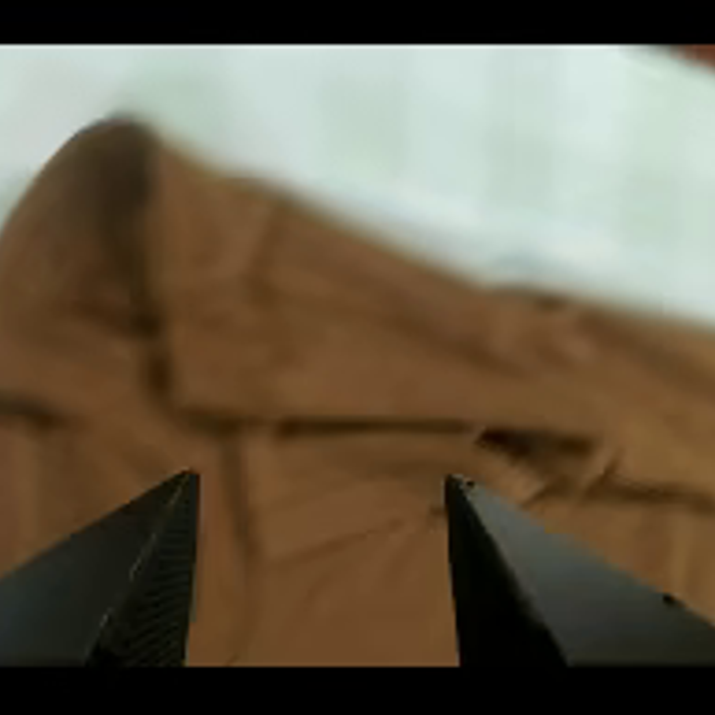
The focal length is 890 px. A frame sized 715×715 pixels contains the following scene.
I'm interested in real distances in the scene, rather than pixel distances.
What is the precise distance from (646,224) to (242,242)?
0.685 feet

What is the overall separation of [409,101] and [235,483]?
6.70 inches

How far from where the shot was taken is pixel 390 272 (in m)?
0.35

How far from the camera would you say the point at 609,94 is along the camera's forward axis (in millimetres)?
416

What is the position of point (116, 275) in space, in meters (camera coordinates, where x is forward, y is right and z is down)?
(0.298, -0.081, -0.027)

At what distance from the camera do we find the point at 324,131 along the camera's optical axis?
0.35m

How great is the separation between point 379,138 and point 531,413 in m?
0.13

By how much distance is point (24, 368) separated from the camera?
0.931 ft

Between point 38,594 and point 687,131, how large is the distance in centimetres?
42.9

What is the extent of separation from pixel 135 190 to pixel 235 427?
9.1 cm

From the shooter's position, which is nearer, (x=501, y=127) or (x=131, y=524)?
(x=131, y=524)

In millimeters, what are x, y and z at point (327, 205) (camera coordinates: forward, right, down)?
(349, -12, -59)

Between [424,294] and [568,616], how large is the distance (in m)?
0.29

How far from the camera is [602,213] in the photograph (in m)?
0.41

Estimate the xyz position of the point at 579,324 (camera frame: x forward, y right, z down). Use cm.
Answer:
(40.6, 10.1, -1.5)

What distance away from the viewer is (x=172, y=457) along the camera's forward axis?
1.012 ft

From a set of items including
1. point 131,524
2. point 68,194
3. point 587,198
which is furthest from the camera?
point 587,198

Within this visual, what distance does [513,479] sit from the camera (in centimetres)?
38.5

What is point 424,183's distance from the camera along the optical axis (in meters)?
0.37

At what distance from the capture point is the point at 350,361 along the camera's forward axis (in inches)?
13.64

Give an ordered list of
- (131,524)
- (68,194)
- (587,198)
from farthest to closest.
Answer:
1. (587,198)
2. (68,194)
3. (131,524)

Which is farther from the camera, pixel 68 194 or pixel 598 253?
pixel 598 253
